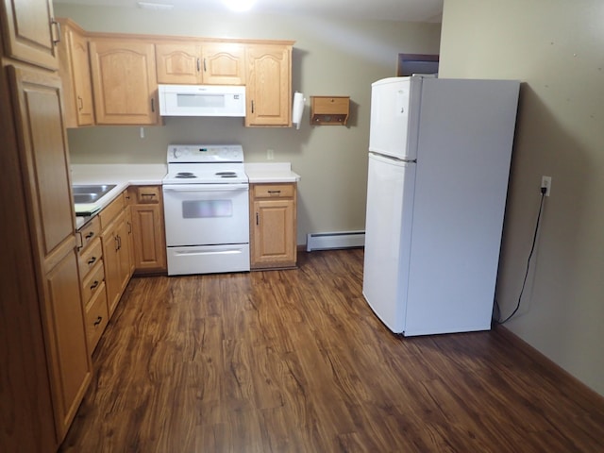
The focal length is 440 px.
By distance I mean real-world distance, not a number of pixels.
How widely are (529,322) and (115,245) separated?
9.39 feet

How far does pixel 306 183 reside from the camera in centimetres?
470

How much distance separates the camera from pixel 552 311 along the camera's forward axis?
8.36 ft

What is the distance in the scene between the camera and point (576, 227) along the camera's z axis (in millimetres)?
2359

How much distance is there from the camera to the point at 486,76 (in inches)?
119

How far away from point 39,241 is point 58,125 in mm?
571

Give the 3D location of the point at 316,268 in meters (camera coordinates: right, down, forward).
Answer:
(0.14, 0.41, 4.29)

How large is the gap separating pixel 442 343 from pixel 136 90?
3.22 meters

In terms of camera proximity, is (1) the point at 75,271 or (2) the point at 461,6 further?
(2) the point at 461,6

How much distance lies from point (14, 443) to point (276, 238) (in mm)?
2746

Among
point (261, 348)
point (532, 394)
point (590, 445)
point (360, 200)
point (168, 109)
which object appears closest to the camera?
point (590, 445)

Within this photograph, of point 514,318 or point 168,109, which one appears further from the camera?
point 168,109

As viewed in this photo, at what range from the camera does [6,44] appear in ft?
4.83

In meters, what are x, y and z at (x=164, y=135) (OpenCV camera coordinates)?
(-1.33, -0.88, 4.29)

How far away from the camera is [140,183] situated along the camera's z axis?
3.79 meters

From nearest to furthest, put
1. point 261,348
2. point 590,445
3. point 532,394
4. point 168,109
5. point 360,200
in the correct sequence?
1. point 590,445
2. point 532,394
3. point 261,348
4. point 168,109
5. point 360,200

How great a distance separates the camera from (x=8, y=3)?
1.50 m

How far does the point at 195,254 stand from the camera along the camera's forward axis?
3.99 m

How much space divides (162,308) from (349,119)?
2658 mm

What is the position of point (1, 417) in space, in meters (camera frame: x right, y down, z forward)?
(-1.06, 0.67, 1.56)

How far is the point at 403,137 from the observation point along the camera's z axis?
2.68 metres

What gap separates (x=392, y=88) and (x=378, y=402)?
72.8 inches

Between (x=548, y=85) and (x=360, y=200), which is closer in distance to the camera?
(x=548, y=85)
